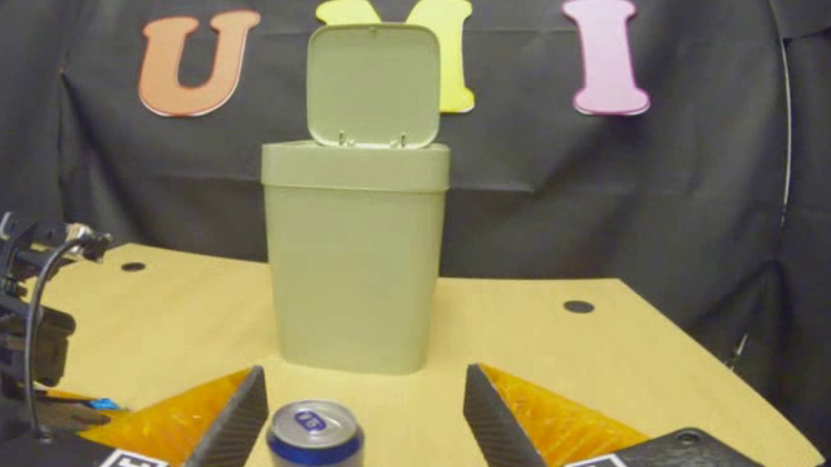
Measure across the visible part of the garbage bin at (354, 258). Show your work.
Real span ≈ 18.8 cm
Opposite edges: (265, 198), (444, 198)
Apparent span = 444 - 265 = 179 px
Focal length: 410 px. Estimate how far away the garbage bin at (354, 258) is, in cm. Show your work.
Distance from the camera = focal length × real span / apparent span = 410 × 18.8 / 179 = 43.1 cm
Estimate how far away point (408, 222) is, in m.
0.416
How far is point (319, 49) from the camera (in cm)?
56.5
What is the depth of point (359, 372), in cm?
45.6
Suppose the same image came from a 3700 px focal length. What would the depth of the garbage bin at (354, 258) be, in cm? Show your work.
Distance from the camera = focal length × real span / apparent span = 3700 × 18.8 / 179 = 388.6 cm
